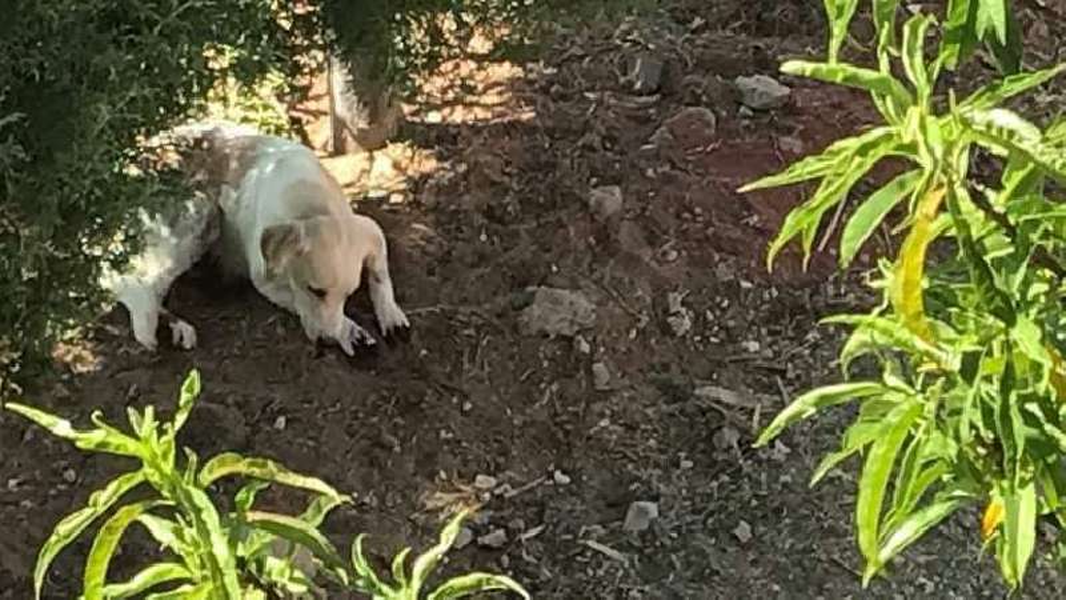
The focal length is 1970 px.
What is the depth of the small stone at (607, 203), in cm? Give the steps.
Endpoints: (587, 200), (624, 200)
Real span ≈ 8.2 cm
Span in pixels = 624 - 587 = 37 px
Distance = focal length * real span / span in pixels = 1970 * 8.2 / 37 = 436.6 cm
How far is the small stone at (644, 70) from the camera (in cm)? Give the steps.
Endpoints: (644, 51), (644, 94)
Real span ≈ 10.6 cm
Span in pixels = 94 - 51 = 43 px
Distance = focal length * real span / span in pixels = 1970 * 10.6 / 43 = 485.6 cm
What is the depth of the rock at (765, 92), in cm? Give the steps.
Endpoints: (736, 90), (790, 90)
Real span ≈ 13.2 cm
Span in pixels = 790 - 736 = 54 px
Distance = focal length * real span / span in pixels = 1970 * 13.2 / 54 = 481.6 cm
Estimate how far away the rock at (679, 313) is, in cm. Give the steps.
Endpoints: (681, 291), (679, 336)
Real span ≈ 9.5 cm
Span in pixels = sqrt((681 - 679)^2 + (336 - 291)^2) = 45 px
Distance = focal length * real span / span in pixels = 1970 * 9.5 / 45 = 415.9 cm
